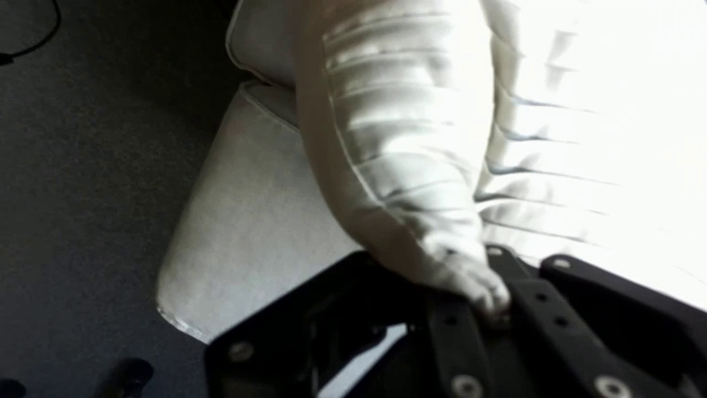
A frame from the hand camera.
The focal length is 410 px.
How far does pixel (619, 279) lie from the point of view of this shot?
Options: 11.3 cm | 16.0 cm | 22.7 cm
11.3 cm
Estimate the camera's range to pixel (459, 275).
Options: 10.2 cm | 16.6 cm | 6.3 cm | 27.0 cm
10.2 cm
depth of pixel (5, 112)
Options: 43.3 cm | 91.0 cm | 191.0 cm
91.0 cm
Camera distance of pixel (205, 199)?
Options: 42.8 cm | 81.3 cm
42.8 cm
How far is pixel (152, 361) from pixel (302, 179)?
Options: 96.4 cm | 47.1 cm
96.4 cm
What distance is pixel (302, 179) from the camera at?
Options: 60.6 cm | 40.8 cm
40.8 cm
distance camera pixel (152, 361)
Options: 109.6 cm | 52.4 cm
109.6 cm
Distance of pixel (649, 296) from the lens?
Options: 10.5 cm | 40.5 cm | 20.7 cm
10.5 cm
